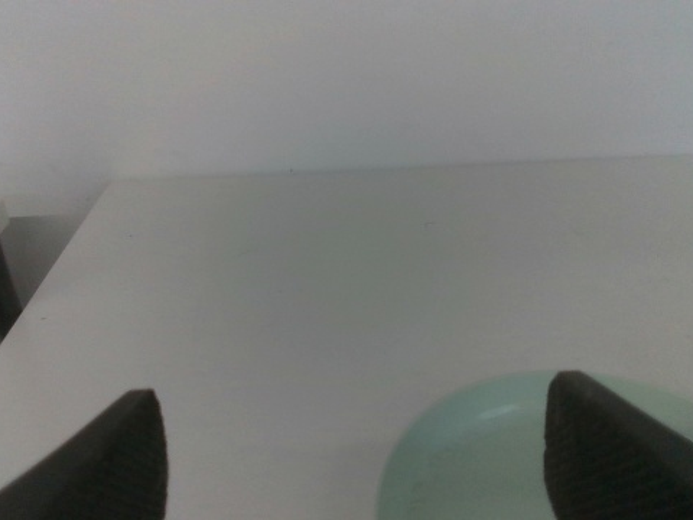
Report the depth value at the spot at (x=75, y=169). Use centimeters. approx. 62.0 cm
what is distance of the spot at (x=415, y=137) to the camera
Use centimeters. approx. 61.2 cm
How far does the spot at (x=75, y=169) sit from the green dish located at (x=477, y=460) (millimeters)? approx. 479 mm
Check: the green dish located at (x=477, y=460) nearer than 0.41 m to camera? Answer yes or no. yes
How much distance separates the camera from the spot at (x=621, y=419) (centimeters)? approx. 9.5 cm
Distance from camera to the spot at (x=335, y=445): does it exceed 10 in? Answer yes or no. yes
